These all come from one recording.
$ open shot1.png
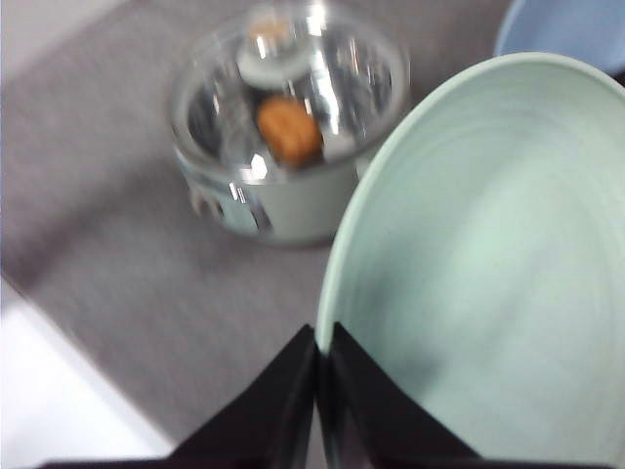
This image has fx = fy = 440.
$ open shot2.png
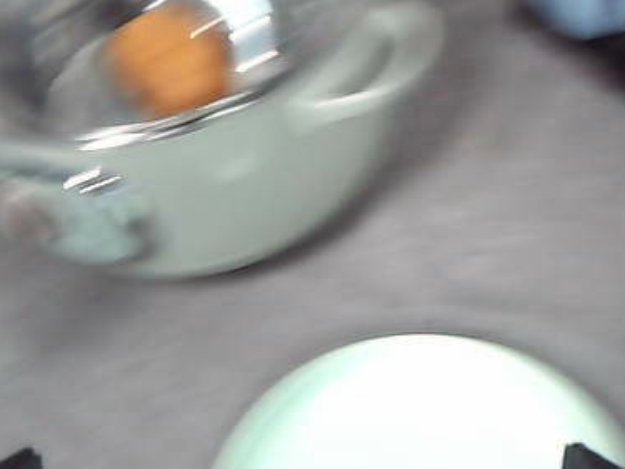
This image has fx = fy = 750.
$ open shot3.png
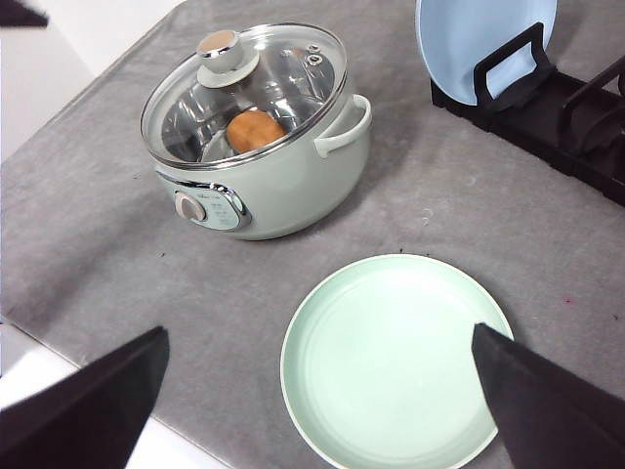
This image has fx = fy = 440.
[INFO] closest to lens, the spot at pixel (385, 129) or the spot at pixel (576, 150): the spot at pixel (576, 150)
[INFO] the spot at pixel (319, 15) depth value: 82.7 centimeters
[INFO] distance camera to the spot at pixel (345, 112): 44.6 centimeters
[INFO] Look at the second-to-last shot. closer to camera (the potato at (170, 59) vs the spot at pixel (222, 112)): the spot at pixel (222, 112)
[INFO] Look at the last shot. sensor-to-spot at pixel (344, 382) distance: 39.5 centimeters
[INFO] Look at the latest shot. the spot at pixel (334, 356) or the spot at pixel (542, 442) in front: the spot at pixel (542, 442)
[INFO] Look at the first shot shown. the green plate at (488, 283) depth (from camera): 17.1 centimeters
